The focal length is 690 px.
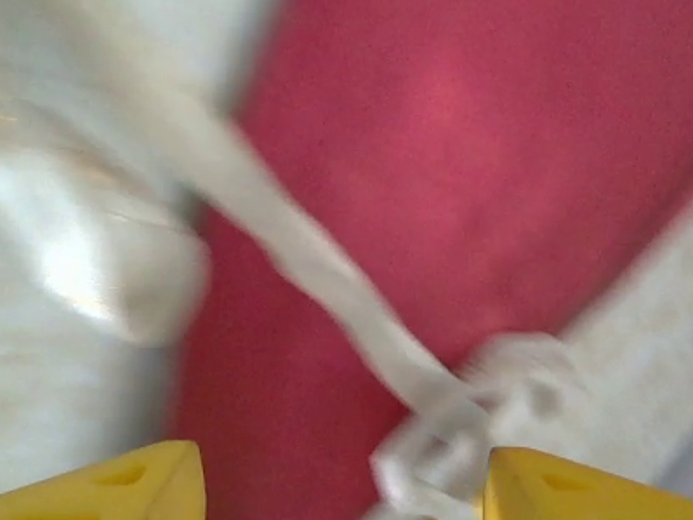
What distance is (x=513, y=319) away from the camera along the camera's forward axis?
32.2cm

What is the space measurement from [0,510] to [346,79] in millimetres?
192

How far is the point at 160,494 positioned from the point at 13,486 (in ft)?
0.662

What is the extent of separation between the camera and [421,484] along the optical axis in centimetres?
32.7

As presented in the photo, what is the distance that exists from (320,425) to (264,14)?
17.2 cm

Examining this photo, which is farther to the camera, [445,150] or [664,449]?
[664,449]

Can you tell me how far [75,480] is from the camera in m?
0.079

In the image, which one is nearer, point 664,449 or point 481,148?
point 481,148

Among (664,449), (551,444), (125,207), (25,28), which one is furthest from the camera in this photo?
(664,449)

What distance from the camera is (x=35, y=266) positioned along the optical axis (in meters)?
0.211

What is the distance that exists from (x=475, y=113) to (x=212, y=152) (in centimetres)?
10.4

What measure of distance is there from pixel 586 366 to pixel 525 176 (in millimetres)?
273

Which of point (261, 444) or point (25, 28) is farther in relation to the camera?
point (261, 444)

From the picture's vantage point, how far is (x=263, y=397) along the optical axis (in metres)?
0.275

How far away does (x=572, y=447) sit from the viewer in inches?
22.61

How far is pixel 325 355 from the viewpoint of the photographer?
11.10 inches

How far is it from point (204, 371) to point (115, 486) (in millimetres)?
179

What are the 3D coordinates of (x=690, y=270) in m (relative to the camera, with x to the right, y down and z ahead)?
(0.283, 0.008, 0.563)

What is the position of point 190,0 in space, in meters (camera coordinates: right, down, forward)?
(-0.047, -0.078, 0.203)

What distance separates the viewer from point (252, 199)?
24.1 cm

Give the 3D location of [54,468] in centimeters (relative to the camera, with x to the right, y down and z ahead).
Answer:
(-10.7, 7.6, 25.2)

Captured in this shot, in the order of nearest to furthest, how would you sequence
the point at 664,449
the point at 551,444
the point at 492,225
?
1. the point at 492,225
2. the point at 551,444
3. the point at 664,449

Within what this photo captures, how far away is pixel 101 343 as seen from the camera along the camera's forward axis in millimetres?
240
